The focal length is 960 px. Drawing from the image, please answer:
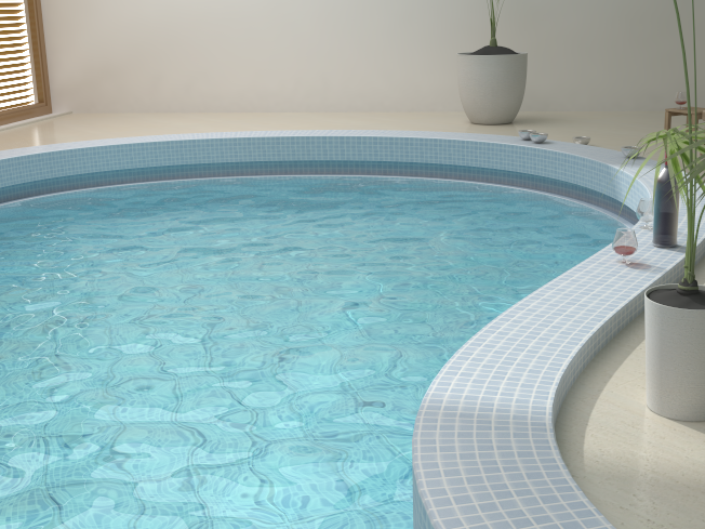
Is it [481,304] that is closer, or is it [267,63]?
[481,304]

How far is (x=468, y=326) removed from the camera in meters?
4.19

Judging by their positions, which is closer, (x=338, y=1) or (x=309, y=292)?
(x=309, y=292)

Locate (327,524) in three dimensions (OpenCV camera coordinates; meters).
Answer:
(-0.07, 0.71, 2.65)

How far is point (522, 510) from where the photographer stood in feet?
6.64

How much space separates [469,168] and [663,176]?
3580mm

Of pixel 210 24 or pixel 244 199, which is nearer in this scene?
pixel 244 199

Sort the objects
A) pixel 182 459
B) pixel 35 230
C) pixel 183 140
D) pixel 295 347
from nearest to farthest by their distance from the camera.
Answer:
pixel 182 459, pixel 295 347, pixel 35 230, pixel 183 140

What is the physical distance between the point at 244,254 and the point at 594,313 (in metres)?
2.68

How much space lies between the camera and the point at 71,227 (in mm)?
6299

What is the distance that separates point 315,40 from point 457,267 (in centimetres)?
551

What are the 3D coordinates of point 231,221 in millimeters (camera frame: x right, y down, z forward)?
(-792, -286, 6354)

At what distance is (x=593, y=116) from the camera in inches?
366

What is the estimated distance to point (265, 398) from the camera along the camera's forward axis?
350 cm

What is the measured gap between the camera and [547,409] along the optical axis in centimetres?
251

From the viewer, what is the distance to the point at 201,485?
289cm

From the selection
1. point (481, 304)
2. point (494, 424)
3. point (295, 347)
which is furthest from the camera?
point (481, 304)

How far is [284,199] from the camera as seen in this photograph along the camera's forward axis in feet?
23.0

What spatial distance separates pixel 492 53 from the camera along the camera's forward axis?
8.67 meters

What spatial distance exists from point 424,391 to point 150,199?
4.13 metres

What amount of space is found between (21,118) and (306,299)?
649cm

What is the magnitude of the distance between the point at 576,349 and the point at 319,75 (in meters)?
7.58

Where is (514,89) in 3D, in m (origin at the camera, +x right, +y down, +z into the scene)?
(1.48, -1.60, 8.67)
